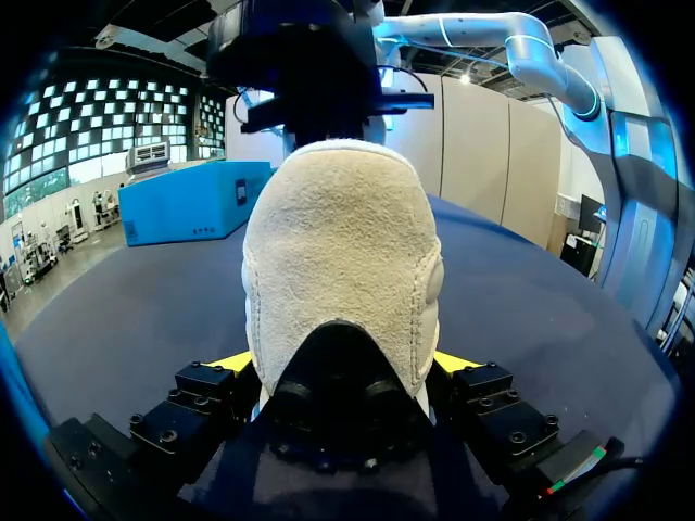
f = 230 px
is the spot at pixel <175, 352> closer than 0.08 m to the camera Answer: No
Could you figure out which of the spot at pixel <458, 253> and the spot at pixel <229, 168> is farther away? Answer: The spot at pixel <229, 168>
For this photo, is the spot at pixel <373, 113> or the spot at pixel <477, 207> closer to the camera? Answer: The spot at pixel <373, 113>
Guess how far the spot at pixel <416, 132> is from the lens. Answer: Approximately 1.849 m
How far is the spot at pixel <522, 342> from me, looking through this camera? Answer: Approximately 0.139 m
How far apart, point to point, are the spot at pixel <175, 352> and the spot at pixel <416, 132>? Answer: Approximately 2.315 m
